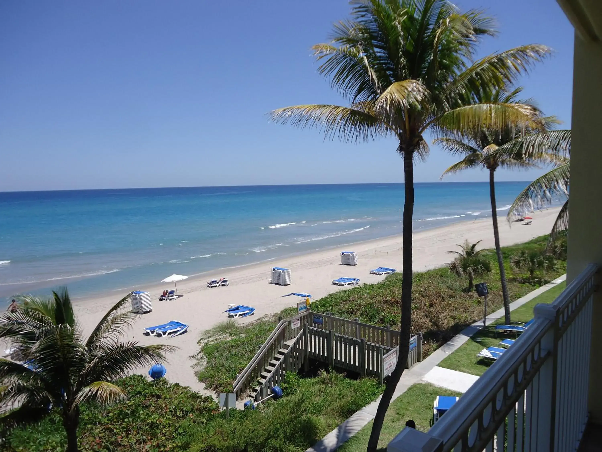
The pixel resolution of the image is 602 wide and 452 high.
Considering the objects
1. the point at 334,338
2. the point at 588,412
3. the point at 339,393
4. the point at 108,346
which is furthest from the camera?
the point at 334,338

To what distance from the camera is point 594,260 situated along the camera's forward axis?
3674mm

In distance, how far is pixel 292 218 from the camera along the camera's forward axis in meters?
70.8

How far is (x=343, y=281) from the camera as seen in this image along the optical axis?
24.3 meters

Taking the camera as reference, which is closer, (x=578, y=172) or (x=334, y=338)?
(x=578, y=172)

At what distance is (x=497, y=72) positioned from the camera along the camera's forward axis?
20.3 feet

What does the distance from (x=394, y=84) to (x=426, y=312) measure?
32.6ft

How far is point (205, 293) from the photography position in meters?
23.7

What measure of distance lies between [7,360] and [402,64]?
24.9 feet

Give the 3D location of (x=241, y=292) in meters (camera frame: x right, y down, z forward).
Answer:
(-3.41, 3.83, 23.48)

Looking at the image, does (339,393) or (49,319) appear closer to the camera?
(49,319)

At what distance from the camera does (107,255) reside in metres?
38.0

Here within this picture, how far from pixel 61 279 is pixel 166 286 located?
872 cm

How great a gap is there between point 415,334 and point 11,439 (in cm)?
938

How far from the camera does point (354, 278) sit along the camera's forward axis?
83.0ft

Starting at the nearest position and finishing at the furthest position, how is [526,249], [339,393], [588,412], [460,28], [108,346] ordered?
[588,412] < [460,28] < [108,346] < [339,393] < [526,249]

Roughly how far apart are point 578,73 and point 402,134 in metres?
2.87

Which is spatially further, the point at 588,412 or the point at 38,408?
the point at 38,408

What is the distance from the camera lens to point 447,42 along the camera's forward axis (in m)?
6.07

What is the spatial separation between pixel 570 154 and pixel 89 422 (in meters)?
9.41

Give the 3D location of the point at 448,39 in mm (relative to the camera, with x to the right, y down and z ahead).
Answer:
(2177, -2748, 6016)

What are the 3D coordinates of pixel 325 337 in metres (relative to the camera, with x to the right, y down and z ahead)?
(0.67, 3.00, 10.96)

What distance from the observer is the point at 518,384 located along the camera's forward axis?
1.78 m
